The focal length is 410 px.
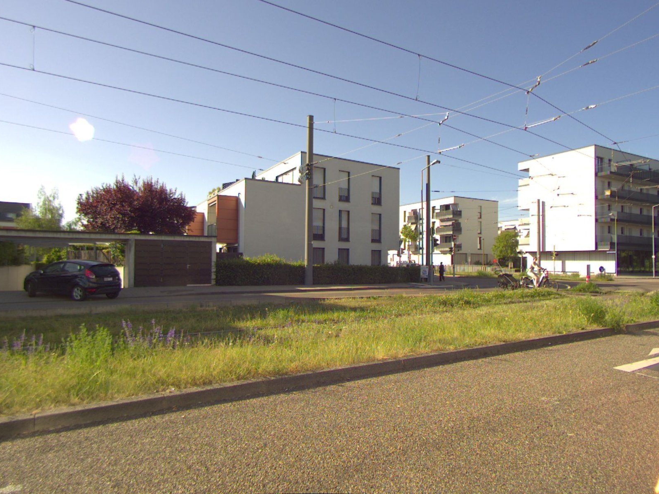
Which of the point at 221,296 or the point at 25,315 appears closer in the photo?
the point at 25,315

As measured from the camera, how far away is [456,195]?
76.7 m

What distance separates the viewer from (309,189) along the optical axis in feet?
80.8

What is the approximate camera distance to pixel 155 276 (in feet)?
66.8

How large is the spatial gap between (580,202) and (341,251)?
134ft

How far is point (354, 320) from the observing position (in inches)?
387

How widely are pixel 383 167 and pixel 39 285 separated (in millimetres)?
25325

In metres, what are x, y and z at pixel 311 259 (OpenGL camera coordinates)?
(-1.35, -0.87, -29.69)

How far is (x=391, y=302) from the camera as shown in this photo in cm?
1262

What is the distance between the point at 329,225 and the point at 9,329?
936 inches

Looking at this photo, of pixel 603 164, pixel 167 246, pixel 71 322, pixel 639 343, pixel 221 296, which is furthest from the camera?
pixel 603 164

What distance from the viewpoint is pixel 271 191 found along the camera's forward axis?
1096 inches

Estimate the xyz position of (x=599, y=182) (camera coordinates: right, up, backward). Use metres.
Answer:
(36.09, 8.32, -55.45)

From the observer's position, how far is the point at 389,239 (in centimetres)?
3368

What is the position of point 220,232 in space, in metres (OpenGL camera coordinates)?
(-7.34, 0.95, -27.06)

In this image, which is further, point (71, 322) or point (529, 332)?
point (71, 322)

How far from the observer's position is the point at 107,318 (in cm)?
929

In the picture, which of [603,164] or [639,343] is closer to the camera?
[639,343]

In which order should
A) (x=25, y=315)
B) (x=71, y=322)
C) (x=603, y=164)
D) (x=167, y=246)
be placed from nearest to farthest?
1. (x=71, y=322)
2. (x=25, y=315)
3. (x=167, y=246)
4. (x=603, y=164)

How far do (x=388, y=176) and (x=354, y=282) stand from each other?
12.2m

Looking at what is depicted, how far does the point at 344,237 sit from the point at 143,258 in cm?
1540

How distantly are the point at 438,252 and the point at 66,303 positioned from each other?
72156 mm

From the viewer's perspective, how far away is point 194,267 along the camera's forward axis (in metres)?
21.3
